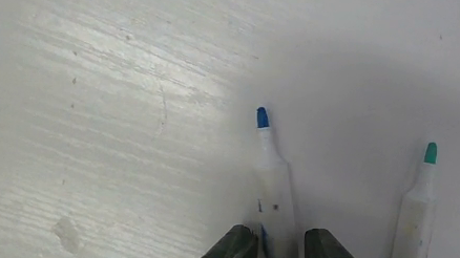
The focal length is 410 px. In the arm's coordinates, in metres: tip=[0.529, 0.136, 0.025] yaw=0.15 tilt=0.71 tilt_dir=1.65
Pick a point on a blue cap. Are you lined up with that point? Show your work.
Blue cap: at (262, 114)
Going straight down, the gripper lands at: (279, 236)
Offset right in the picture: about -0.006 m
Offset up in the picture: about 0.043 m
Picture right, in the arm's axes = (cos(yaw), sin(yaw)) = (cos(0.15), sin(0.15)) = (0.989, 0.149)
Picture up, in the arm's axes = (-sin(yaw), cos(yaw)) = (-0.149, 0.989)
Move = offset right * picture right + offset up * picture up = -0.006 * (0.989, 0.149) + 0.043 * (-0.149, 0.989) = (-0.012, 0.042) m
Goal = tip + move = (0.529, 0.136) + (-0.012, 0.042) = (0.517, 0.178) m
Distance to move = sqrt((-0.012)^2 + 0.042^2) = 0.044 m
Lined up (within 0.02 m)? 0.044 >= 0.02, so no
